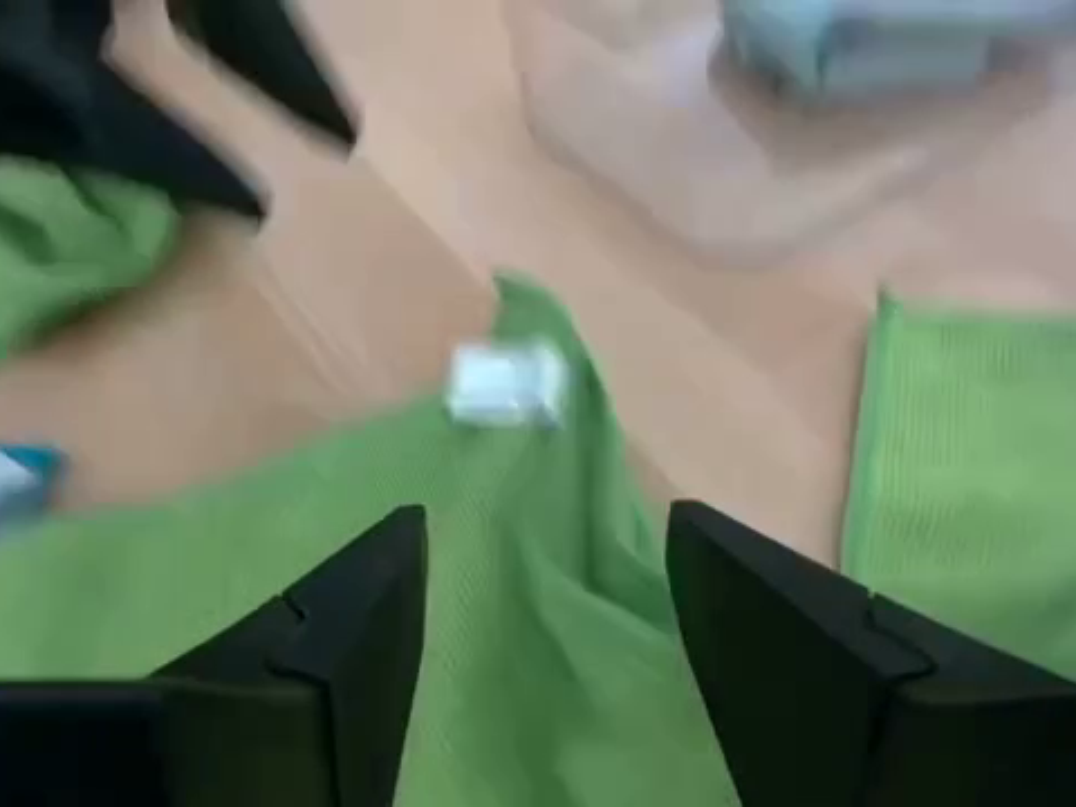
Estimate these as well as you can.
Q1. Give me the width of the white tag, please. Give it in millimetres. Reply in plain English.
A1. The width across the white tag works out to 38 mm.

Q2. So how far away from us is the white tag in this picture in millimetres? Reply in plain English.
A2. The white tag is at a depth of 219 mm.

